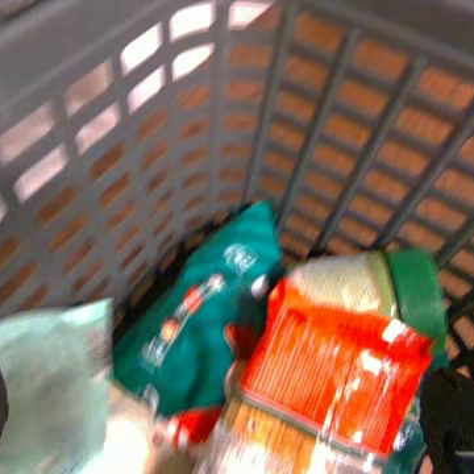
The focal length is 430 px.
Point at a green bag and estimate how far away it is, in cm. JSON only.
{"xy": [175, 353], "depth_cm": 26.0}
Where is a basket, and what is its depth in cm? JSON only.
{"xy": [17, 169], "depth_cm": 17.7}
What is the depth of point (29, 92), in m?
0.163
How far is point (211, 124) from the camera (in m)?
0.279
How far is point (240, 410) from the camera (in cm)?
21.9
